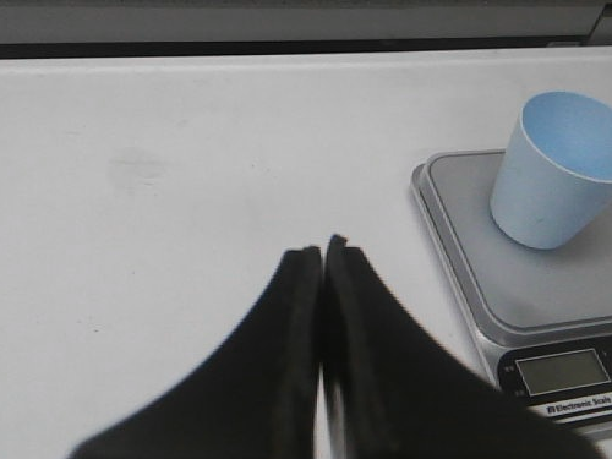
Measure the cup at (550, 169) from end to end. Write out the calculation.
Real span ≈ 10.0 cm
Edges: (497, 223), (611, 109)
Apparent span = √((611 - 497)² + (223 - 109)²) = 161 px
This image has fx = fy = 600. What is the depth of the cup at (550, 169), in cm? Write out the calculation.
Distance from the camera = focal length · real span / apparent span = 600 · 10.0 / 161 = 37.3 cm
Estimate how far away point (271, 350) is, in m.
0.080
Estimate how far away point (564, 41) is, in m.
0.650
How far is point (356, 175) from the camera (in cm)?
47.2
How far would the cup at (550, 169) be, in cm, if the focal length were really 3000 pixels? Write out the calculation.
Distance from the camera = focal length · real span / apparent span = 3000 · 10.0 / 161 = 186.3 cm
